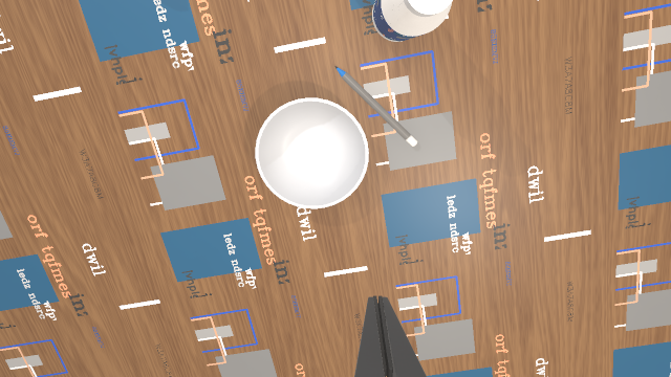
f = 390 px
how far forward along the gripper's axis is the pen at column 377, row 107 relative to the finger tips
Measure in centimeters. 25.0 centimeters
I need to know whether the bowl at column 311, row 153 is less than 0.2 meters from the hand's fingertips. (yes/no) no
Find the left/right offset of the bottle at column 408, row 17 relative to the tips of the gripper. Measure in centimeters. 2.8 centimeters to the right
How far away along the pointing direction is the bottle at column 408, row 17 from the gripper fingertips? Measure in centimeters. 14.5 centimeters
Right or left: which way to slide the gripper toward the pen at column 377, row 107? right
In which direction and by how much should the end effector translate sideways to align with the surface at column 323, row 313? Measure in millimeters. 36 millimeters to the left
